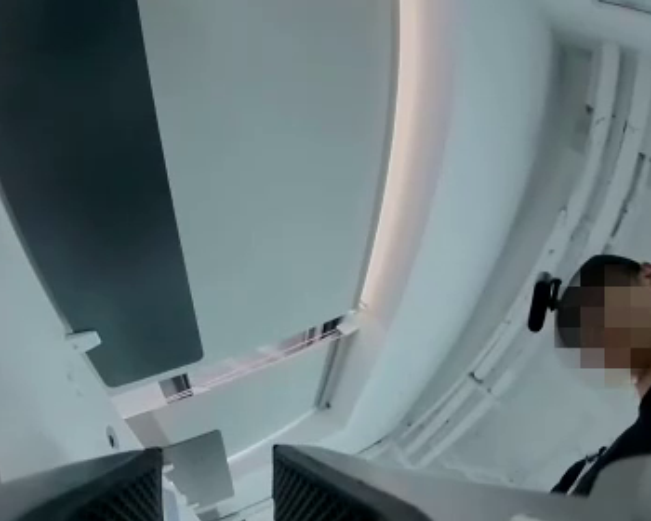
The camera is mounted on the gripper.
Depth reading at the spot at pixel [378, 73]? (in inches)
30.9 inches
Range to the spot at pixel [71, 106]? (in inches)
10.0 inches
Quick sanity check: the spot at pixel [250, 168] more than 50 inches out from the camera? Write 1 for yes and 0 for no.
0
If you measured from the camera, would the spot at pixel [311, 490] or the spot at pixel [216, 302] be closer?
the spot at pixel [311, 490]
Which of the spot at pixel [300, 313] or the spot at pixel [23, 283] is the shorter distance from the camera?
the spot at pixel [23, 283]
In the actual world, the spot at pixel [311, 490] is how far from the spot at pixel [71, 106]? (in inches)
18.2 inches
